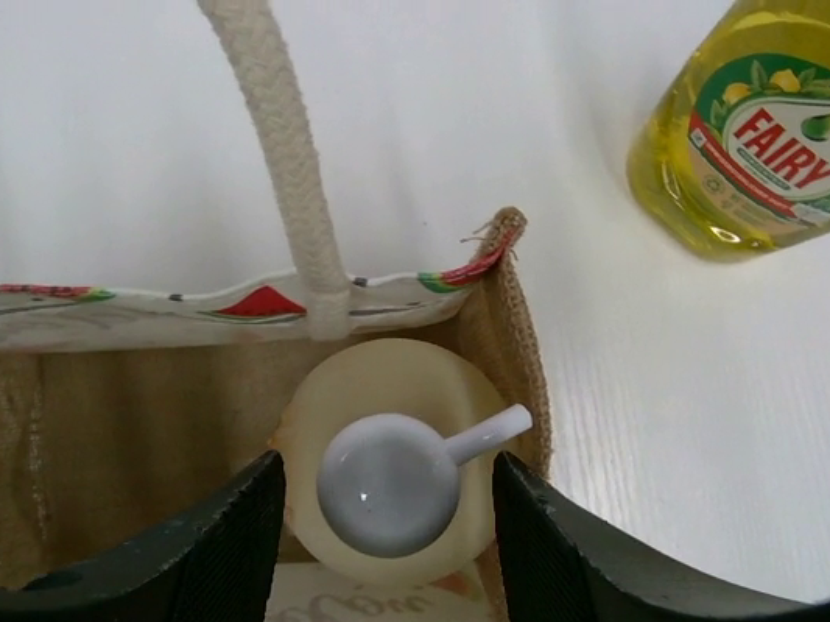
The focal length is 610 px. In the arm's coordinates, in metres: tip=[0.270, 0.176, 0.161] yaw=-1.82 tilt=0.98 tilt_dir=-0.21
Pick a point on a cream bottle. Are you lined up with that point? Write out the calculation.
Cream bottle: at (371, 378)
Where the gripper would land, going straight down: (386, 462)
Error right in the image ≈ -0.006 m
Error up in the image ≈ 0.024 m
Image right, in the arm's axes = (cos(yaw), sin(yaw)) = (cos(-1.82), sin(-1.82)) = (-0.247, -0.969)
Image up, in the arm's axes = (-sin(yaw), cos(yaw)) = (0.969, -0.247)
Move = error right × image right + error up × image up = -0.006 × (-0.247, -0.969) + 0.024 × (0.969, -0.247) = (0.025, 0.000) m
Target = tip + move = (0.270, 0.176) + (0.025, 0.000) = (0.295, 0.176) m
Distance to move = √(0.025² + 0.000²) = 0.025 m
Lined up (within 0.02 m)? 0.025 ≥ 0.02, so no
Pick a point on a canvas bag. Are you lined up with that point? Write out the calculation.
Canvas bag: at (122, 413)
Where the gripper would land, going straight down: (386, 462)
Error right in the image ≈ -0.138 m
Error up in the image ≈ 0.018 m
Image right, in the arm's axes = (cos(yaw), sin(yaw)) = (cos(-1.82), sin(-1.82)) = (-0.247, -0.969)
Image up, in the arm's axes = (-sin(yaw), cos(yaw)) = (0.969, -0.247)
Move = error right × image right + error up × image up = -0.138 × (-0.247, -0.969) + 0.018 × (0.969, -0.247) = (0.052, 0.129) m
Target = tip + move = (0.270, 0.176) + (0.052, 0.129) = (0.322, 0.305) m
Distance to move = √(0.052² + 0.129²) = 0.139 m
Lined up (within 0.02 m)? 0.139 ≥ 0.02, so no
